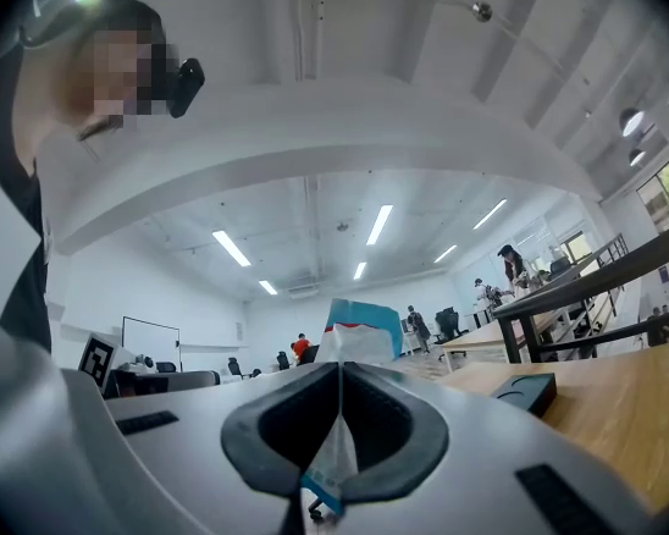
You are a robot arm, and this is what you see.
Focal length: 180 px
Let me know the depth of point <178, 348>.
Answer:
2669 millimetres.
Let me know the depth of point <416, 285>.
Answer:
6704 millimetres.
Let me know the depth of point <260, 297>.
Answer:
6839 millimetres.
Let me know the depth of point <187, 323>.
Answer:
3743 millimetres.
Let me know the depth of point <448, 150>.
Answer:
1179 millimetres.
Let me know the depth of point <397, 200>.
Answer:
4179 millimetres.
